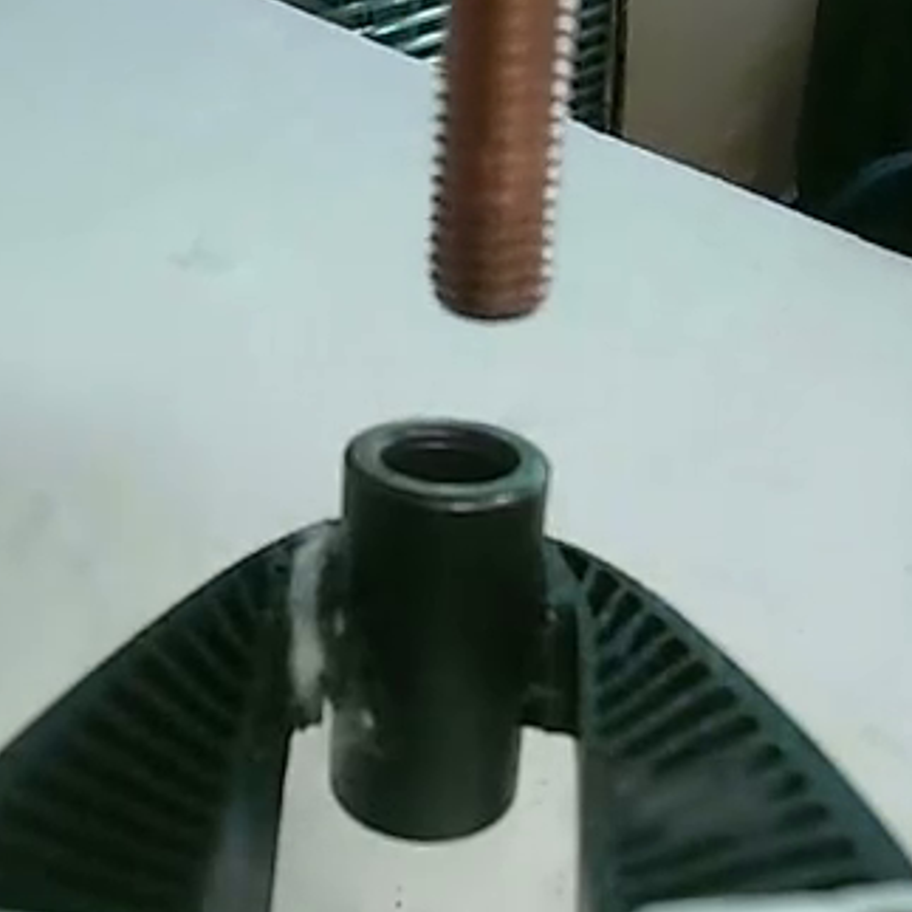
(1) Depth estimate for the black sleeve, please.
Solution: 4.7 in
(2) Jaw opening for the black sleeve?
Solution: 0.9 in
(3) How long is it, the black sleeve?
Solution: 1.7 in
